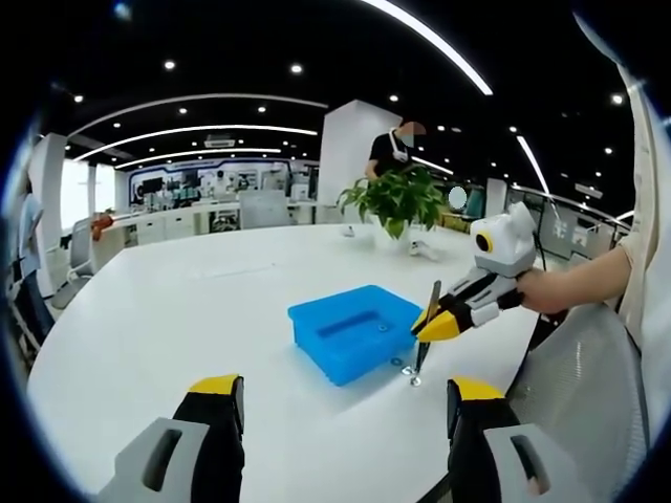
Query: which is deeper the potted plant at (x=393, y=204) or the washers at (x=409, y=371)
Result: It's the potted plant.
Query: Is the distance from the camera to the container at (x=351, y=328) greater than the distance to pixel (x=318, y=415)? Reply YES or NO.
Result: YES
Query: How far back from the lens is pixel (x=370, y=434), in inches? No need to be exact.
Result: That's 7in.
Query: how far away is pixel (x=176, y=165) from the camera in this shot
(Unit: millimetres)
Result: Roughly 3493mm.
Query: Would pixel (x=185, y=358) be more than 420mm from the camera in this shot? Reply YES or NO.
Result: NO
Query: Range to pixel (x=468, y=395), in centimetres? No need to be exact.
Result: Pixel (x=468, y=395) sits about 8cm away.
